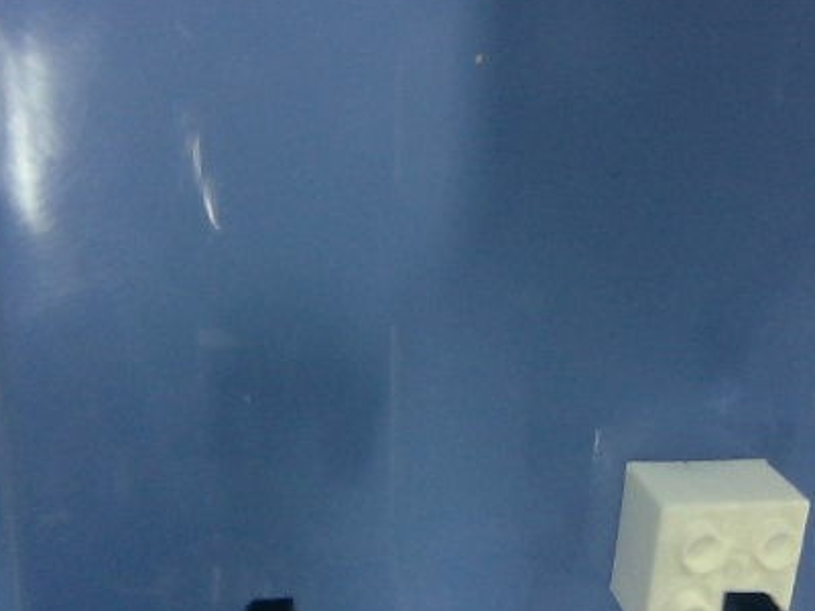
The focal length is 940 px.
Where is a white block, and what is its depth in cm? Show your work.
Position in the image: (708, 528)
Endpoints: (616, 551), (799, 551)
Size in the image = 799 - 616 = 183 px
Physical size ≈ 3.7 cm
Distance = focal length × physical size / size in the image = 940 × 3.7 / 183 = 19.0 cm
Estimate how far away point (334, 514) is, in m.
0.19
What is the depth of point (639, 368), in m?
0.20
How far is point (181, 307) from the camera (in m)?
0.18
